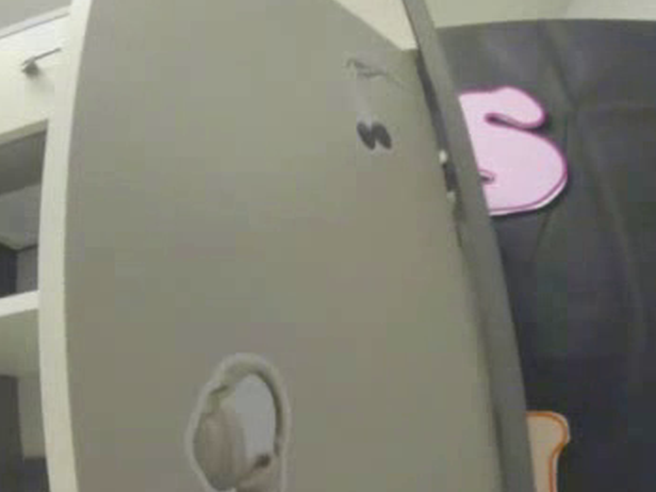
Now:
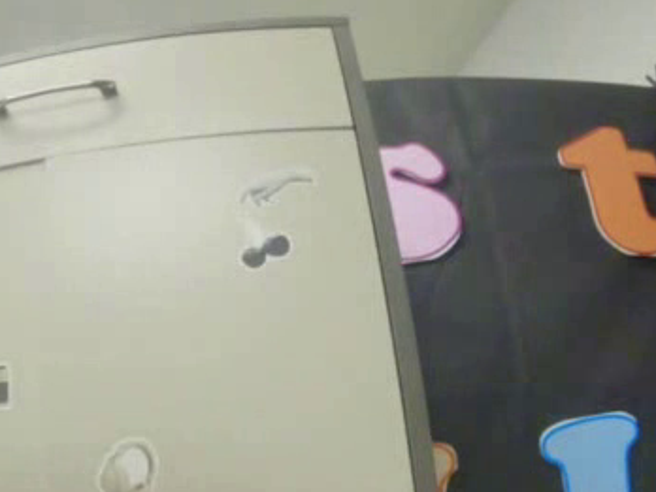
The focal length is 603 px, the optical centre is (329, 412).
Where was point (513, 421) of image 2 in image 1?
[632, 388]
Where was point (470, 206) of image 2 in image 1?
[574, 152]
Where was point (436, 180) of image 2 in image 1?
[535, 124]
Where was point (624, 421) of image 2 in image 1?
out of view
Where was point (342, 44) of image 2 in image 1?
out of view
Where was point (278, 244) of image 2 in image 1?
hidden
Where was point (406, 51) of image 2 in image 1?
out of view
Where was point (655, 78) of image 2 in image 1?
out of view
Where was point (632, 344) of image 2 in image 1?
out of view
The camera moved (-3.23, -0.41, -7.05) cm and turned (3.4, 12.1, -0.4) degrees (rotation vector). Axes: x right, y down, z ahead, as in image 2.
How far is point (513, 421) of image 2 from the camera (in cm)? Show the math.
Match in image 1: (632, 388)
Lens distortion: too large to triangulate
Estimated depth: about 81.2 cm
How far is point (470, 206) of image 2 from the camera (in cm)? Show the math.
Match in image 1: (574, 152)
Lens distortion: too large to triangulate
Estimated depth: about 86.8 cm
